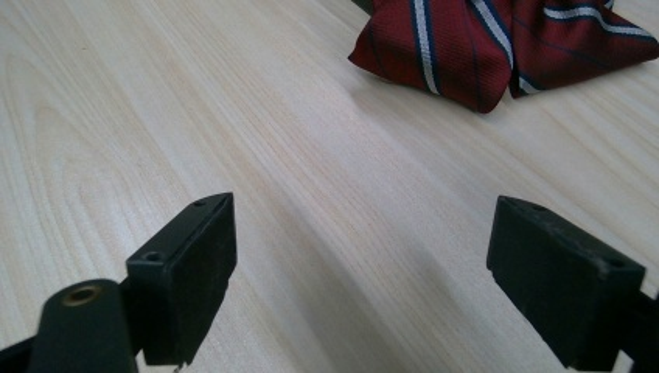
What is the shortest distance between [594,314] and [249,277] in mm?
107

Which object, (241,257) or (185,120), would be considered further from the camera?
(185,120)

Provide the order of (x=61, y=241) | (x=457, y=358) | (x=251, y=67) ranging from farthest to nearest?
(x=251, y=67), (x=61, y=241), (x=457, y=358)

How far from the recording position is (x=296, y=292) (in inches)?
5.08

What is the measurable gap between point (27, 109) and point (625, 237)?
0.274 metres

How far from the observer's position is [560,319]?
71 millimetres

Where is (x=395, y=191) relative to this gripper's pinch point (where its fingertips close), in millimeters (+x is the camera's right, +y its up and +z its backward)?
(19, 4, -29)

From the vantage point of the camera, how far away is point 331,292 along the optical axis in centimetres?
12.8

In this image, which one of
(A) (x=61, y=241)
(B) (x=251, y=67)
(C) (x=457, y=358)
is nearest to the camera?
(C) (x=457, y=358)

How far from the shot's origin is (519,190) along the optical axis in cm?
13.9

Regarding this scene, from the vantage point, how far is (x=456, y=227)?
135 millimetres

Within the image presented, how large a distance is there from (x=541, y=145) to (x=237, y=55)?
0.150 m

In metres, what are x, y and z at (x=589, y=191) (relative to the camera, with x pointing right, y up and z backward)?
(0.107, -0.002, -0.138)

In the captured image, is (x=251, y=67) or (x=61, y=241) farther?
(x=251, y=67)

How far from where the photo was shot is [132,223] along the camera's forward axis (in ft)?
0.467

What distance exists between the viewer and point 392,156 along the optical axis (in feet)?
0.484

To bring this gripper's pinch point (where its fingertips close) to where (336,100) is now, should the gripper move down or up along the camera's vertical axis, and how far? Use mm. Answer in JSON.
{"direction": "up", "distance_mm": 47}

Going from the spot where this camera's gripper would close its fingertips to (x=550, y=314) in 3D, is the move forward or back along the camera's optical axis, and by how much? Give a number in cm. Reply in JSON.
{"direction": "back", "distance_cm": 3.9}

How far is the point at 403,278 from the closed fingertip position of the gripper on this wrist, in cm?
3.9

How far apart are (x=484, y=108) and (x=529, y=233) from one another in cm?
8.1

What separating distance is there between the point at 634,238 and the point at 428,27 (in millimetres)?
115

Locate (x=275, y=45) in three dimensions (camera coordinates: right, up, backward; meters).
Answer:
(-0.027, 0.072, -0.173)

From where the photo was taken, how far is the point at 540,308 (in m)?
0.077

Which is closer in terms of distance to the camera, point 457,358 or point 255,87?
point 457,358

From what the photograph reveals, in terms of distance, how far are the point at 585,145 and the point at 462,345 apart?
3.97 inches

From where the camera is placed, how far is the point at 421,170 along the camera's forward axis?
144 mm

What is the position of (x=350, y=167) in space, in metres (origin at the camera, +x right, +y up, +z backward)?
(0.009, 0.008, -0.147)
